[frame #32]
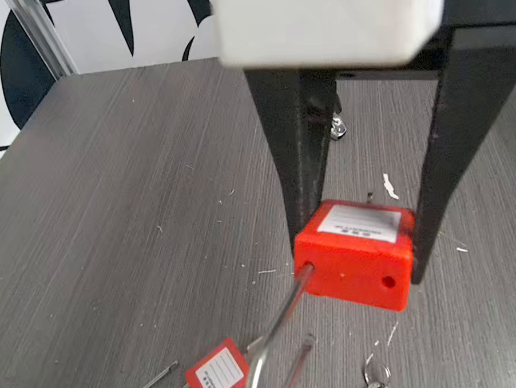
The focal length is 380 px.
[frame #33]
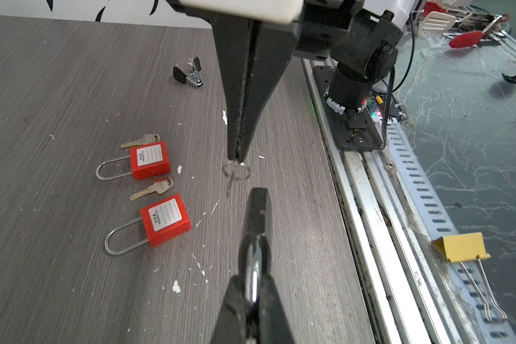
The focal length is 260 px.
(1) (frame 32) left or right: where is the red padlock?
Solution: right
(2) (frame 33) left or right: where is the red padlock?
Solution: left
